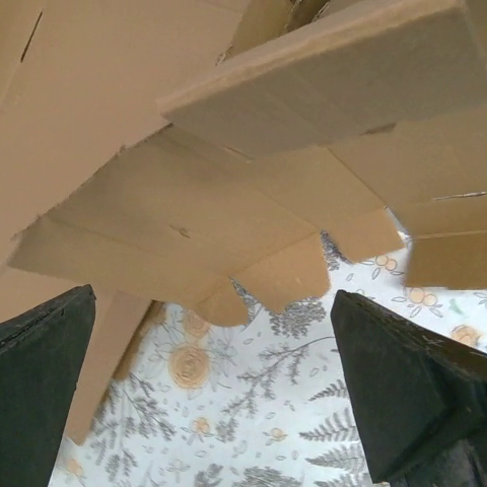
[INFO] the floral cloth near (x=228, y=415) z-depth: 37 centimetres
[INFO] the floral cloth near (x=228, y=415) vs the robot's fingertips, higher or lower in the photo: lower
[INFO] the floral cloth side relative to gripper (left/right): right
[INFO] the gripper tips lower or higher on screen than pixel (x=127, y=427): higher
